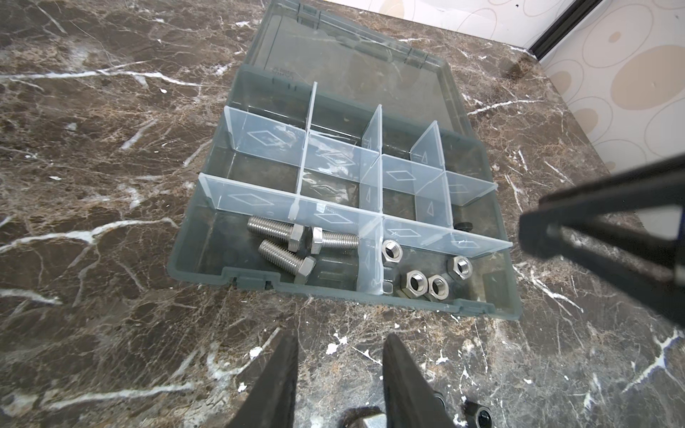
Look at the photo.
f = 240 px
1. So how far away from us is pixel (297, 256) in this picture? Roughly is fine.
0.23 metres
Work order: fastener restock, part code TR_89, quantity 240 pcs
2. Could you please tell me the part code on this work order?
TR_89
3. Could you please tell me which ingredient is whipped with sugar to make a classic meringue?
Egg whites
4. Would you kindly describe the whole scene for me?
A see-through organizer box with dividers sits on a veined, marble-look surface, with metal bolts in one compartment and hex nuts in another. Dark gripper parts reach in from the right and bottom edges, and a few small objects are partly visible near the bottom. A pale surface with a rounded pattern shows at the top right.
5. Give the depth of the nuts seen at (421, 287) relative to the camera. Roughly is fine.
0.25 metres
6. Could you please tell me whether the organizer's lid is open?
Yes, the organizer's lid is open.
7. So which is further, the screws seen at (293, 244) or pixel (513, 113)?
pixel (513, 113)
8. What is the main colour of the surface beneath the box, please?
The surface is mainly brown, with pale veins.
